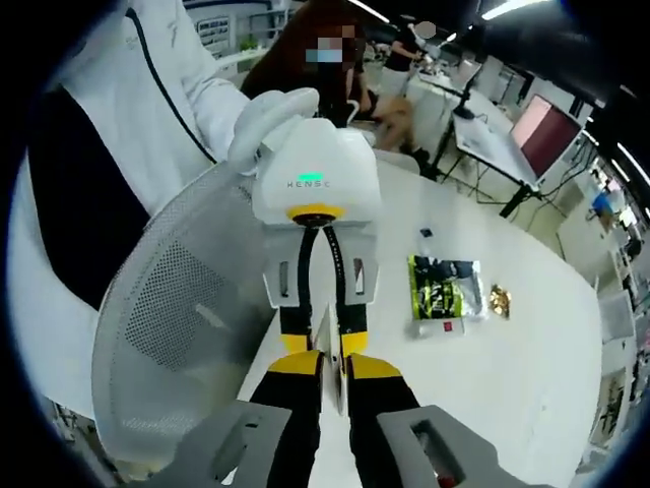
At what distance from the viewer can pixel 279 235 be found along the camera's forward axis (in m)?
0.154

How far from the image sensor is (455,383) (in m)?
0.254

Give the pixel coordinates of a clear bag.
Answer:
(445, 295)

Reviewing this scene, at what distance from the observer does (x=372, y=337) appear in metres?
0.287

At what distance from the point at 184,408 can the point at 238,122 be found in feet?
1.062

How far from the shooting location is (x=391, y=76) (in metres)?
1.345

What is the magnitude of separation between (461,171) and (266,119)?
7.239 feet

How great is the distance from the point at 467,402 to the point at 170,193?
1.625ft

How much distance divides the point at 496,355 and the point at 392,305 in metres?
0.231

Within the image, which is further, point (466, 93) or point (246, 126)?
point (466, 93)

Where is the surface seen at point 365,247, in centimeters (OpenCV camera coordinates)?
(2.0, -0.5, 15.5)

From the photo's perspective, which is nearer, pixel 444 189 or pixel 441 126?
pixel 444 189

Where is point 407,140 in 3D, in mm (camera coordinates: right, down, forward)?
(567, -917, 1511)

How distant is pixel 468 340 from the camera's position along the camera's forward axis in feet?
0.960

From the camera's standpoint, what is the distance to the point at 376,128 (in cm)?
135.8

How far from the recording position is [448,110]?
1.219m

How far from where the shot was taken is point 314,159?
0.089 m
